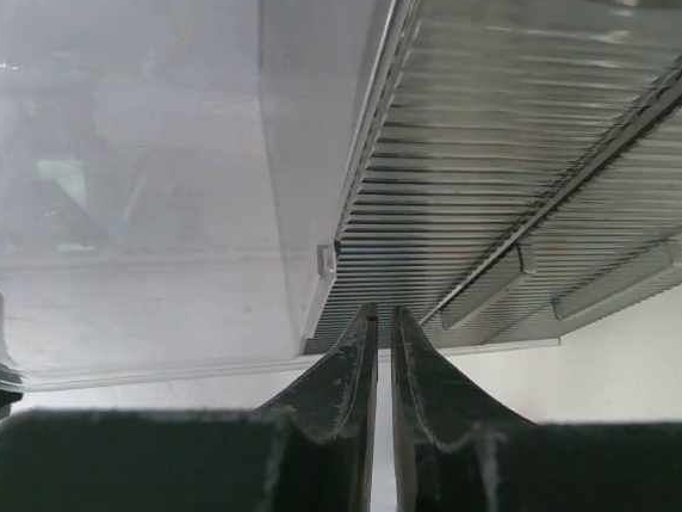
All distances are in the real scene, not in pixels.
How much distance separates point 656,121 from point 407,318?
72 mm

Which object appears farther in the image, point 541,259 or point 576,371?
point 576,371

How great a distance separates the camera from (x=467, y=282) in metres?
0.177

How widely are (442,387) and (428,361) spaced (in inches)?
0.56

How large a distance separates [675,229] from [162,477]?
16.6 cm

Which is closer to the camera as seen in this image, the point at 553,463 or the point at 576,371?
the point at 553,463

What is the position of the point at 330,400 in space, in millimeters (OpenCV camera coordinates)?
(-1, 22, 81)

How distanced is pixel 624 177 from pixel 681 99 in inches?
1.12

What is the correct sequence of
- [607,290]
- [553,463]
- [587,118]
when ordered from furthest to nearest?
[607,290] → [587,118] → [553,463]

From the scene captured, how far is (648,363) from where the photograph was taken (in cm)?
22.6

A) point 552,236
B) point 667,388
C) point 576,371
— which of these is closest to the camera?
point 552,236

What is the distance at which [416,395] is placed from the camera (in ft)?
0.271

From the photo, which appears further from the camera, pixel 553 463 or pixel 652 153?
pixel 652 153

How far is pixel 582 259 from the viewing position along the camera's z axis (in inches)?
6.56

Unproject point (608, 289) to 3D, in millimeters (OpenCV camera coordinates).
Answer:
(105, 13, 192)

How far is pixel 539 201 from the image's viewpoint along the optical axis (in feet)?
0.419

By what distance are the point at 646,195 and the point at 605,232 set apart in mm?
22

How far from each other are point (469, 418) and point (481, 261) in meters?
0.096

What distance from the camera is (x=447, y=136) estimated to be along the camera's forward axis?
102 mm

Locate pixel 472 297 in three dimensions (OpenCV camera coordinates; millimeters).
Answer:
(50, 16, 191)

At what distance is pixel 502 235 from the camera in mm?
145

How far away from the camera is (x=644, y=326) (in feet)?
0.746

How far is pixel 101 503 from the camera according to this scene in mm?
31
